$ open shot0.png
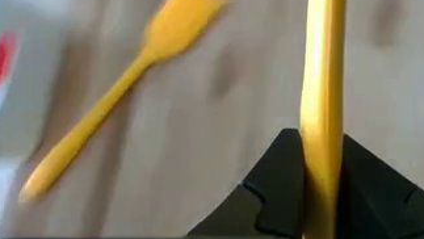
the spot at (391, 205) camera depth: 66 mm.
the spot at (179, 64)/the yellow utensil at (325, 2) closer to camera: The yellow utensil at (325, 2).
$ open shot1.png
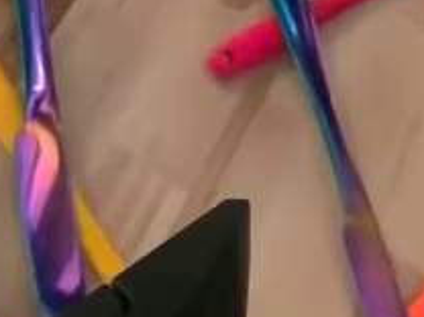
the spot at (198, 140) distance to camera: 307 mm.
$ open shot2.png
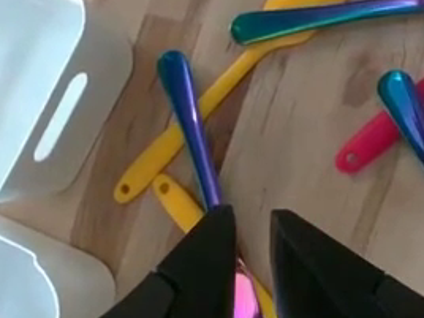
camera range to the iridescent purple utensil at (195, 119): 322 mm.
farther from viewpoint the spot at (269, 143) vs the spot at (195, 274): The spot at (269, 143).
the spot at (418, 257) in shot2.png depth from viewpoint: 289 mm.
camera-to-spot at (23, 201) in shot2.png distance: 367 mm.
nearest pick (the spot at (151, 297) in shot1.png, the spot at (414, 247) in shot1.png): The spot at (151, 297) in shot1.png.
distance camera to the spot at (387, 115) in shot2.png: 294 mm.
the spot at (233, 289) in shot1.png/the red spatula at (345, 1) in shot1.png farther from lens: The red spatula at (345, 1) in shot1.png.
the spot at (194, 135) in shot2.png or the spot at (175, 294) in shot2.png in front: The spot at (175, 294) in shot2.png.
